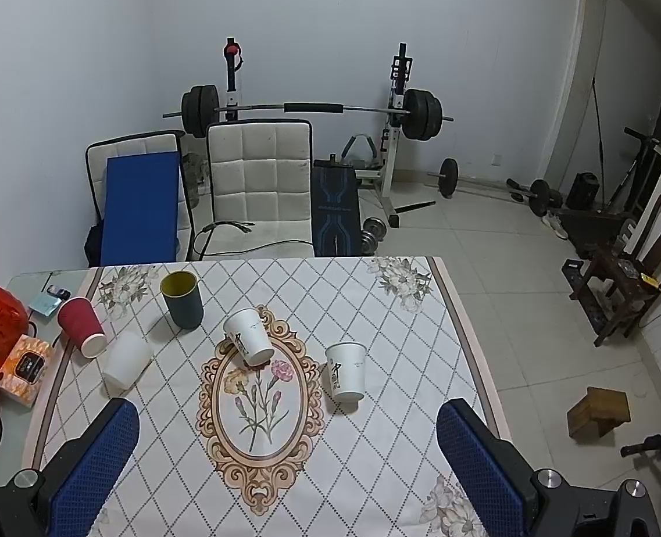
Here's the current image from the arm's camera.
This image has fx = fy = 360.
Of the surface at 423,215 and the surface at 253,176, nearest the camera position is the surface at 253,176.
The surface at 21,431 is at a depth of 44cm.
Taking the surface at 119,416 as the reference, the surface at 394,32 is farther away by 191cm.
From the viewpoint of this photo, the surface at 340,137 is 247cm away.
